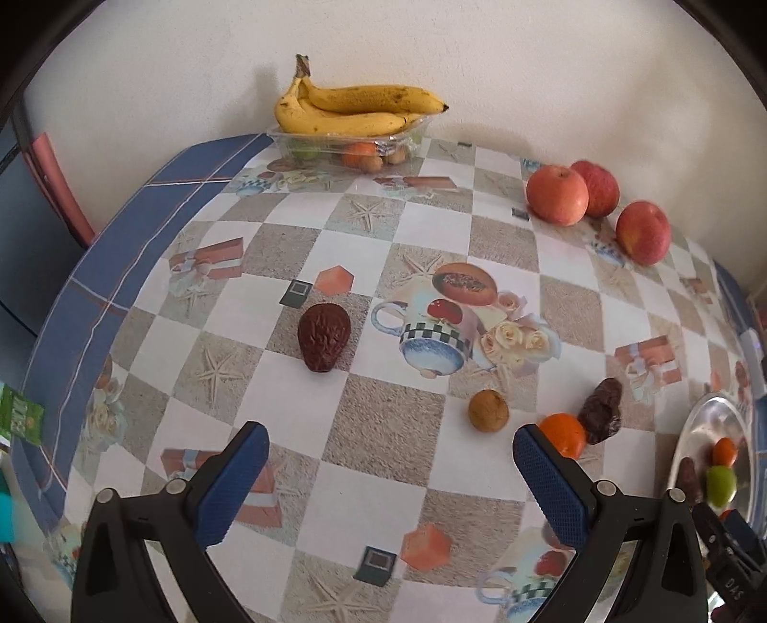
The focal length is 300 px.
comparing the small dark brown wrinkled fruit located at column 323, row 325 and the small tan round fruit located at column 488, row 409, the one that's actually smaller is the small tan round fruit.
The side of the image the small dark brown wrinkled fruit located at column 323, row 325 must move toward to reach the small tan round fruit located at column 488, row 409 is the right.
